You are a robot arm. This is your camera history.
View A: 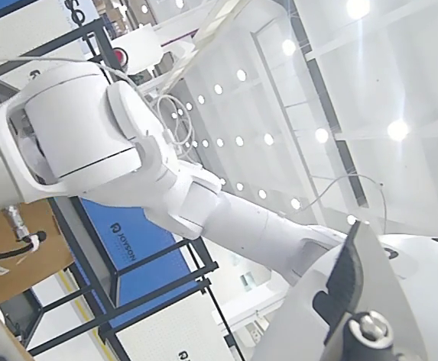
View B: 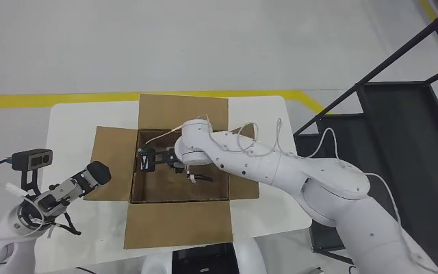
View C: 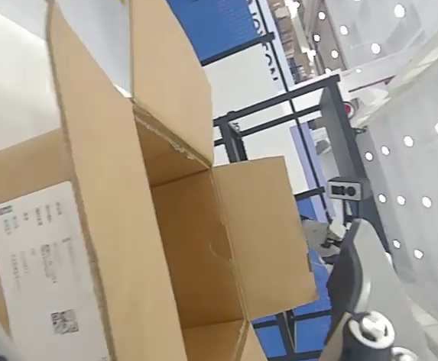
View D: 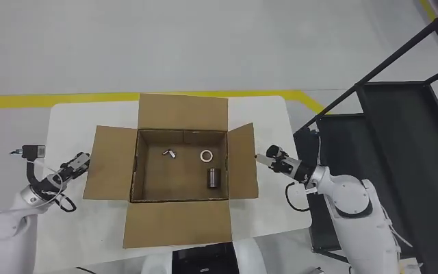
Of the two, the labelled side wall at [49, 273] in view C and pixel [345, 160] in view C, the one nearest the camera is the labelled side wall at [49, 273] in view C.
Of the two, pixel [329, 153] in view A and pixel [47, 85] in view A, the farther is pixel [329, 153] in view A.
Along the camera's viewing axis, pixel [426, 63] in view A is 4.06 m out.
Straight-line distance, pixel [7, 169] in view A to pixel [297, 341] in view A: 0.34 m.
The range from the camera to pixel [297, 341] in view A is 0.40 m.
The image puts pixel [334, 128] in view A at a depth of 5.38 m.
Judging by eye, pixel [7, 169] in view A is 0.25 m from the camera.
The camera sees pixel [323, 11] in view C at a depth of 6.23 m.
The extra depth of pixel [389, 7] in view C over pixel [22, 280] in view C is 5.68 m.
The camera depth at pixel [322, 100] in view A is 5.31 m.
